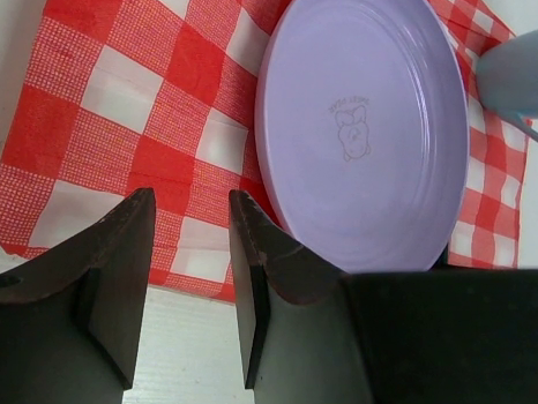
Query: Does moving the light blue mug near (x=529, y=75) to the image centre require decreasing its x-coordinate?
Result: Yes.
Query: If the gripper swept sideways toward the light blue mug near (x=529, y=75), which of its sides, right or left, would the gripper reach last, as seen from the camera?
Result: Right.
